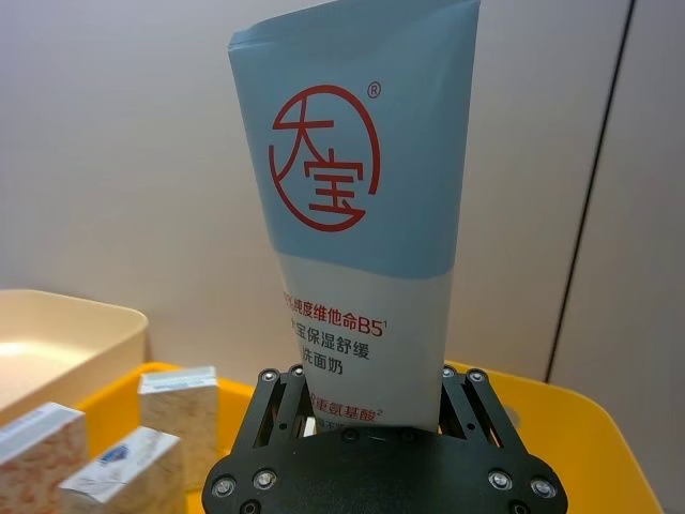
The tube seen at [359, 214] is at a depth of 4.1 inches.
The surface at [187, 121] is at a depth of 17.9 inches.
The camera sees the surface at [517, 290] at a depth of 15.5 inches.
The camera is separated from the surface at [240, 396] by 15.7 inches.
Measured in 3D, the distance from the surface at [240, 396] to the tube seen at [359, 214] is 13.5 inches.
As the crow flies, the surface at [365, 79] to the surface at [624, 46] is 13.8 inches.
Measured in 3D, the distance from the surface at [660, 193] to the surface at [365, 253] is 13.9 inches.
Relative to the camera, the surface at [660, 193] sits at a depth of 13.5 inches.
